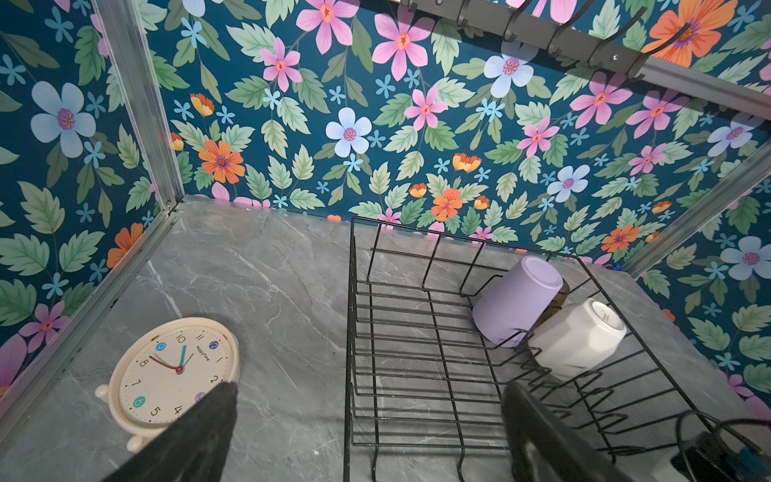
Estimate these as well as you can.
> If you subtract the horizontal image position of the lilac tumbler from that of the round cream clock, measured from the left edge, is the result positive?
No.
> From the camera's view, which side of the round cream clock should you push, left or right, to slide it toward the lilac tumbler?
Left.
